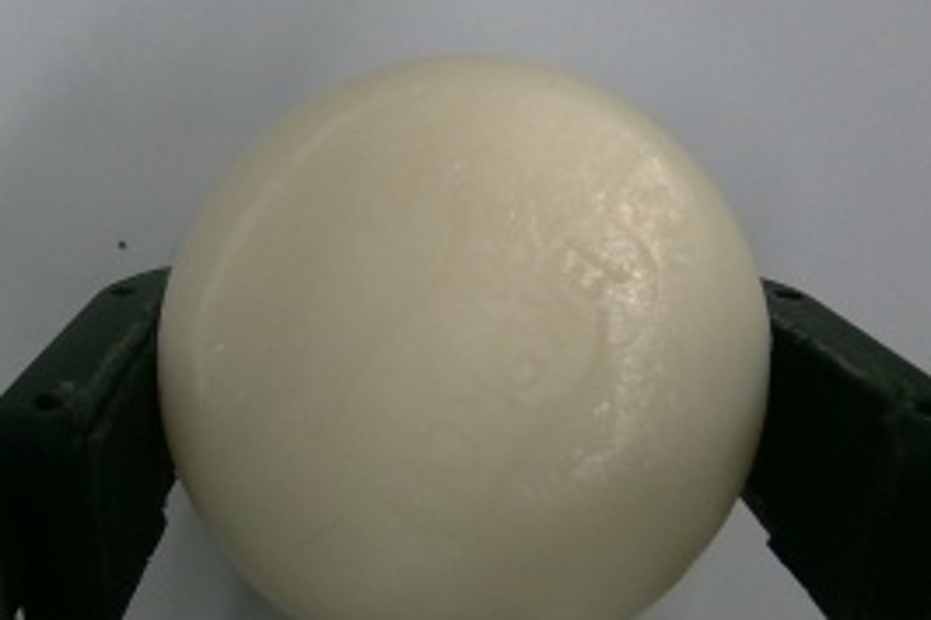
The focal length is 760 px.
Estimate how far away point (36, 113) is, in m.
0.124
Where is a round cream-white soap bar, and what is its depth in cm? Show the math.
Position in the image: (463, 341)
Edges: (250, 578), (680, 147)
Apparent size = √((680 - 250)² + (578 - 147)²) = 609 px
Physical size ≈ 6.1 cm
Distance from the camera = focal length · physical size / apparent size = 760 · 6.1 / 609 = 7.6 cm
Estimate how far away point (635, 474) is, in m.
0.070
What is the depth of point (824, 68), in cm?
12.1
